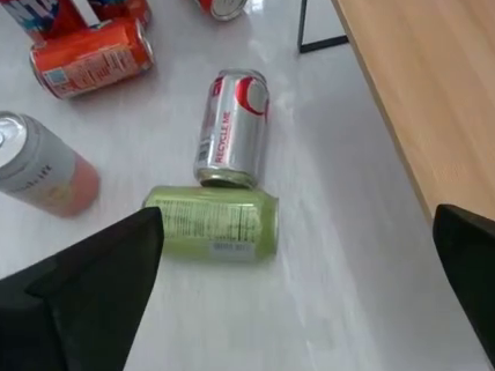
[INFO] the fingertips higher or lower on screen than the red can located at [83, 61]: lower
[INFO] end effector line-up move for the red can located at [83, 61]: left by 20.3 cm; up by 2.2 cm
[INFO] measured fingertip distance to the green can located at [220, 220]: 21.9 cm
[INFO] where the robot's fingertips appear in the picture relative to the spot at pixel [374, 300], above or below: above
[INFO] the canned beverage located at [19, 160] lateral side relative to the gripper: left
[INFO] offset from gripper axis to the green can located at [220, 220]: left by 4.8 cm; down by 9.9 cm
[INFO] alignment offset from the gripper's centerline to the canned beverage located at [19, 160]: left by 20.2 cm; down by 4.1 cm
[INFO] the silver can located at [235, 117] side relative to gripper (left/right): left
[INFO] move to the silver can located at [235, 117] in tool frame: left by 3.8 cm; down by 2.5 cm; forward by 25.5 cm
